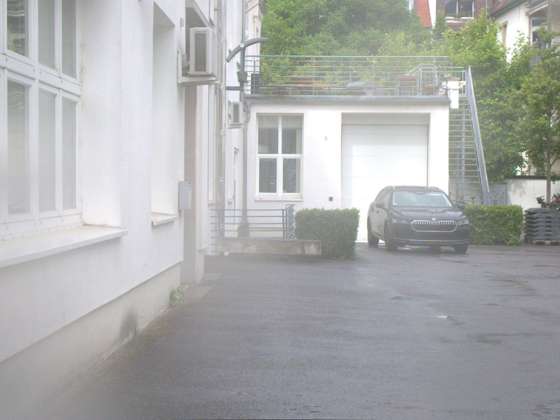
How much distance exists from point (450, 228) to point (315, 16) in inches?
1487

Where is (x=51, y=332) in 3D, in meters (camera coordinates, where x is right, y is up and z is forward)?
(-1.34, -0.71, 7.03)

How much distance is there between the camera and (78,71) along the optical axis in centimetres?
969

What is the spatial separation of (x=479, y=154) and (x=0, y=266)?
38286 millimetres

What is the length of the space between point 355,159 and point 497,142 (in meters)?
11.3

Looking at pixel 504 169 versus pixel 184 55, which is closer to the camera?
pixel 184 55

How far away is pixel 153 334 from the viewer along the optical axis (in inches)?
440

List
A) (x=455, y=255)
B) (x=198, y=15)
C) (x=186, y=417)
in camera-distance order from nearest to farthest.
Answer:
1. (x=186, y=417)
2. (x=198, y=15)
3. (x=455, y=255)

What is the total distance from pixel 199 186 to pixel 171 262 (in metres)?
1.58

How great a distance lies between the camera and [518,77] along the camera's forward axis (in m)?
44.9

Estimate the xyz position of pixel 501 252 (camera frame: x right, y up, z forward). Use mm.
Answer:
(5075, -965, 27516)

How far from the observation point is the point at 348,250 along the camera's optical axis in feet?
76.7

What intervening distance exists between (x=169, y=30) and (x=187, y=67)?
0.47 meters

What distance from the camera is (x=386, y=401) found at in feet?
26.2

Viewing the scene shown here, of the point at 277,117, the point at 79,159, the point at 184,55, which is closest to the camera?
the point at 79,159

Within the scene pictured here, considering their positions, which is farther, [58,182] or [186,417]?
[58,182]

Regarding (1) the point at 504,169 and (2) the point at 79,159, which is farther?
(1) the point at 504,169

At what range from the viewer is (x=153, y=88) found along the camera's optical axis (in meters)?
10.9

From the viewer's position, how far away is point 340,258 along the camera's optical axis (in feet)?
79.6

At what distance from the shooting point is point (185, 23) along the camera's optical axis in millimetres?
13353

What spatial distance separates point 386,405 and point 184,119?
620 cm

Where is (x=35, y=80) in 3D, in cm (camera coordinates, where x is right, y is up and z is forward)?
(-161, 85, 787)

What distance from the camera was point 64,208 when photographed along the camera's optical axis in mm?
8836
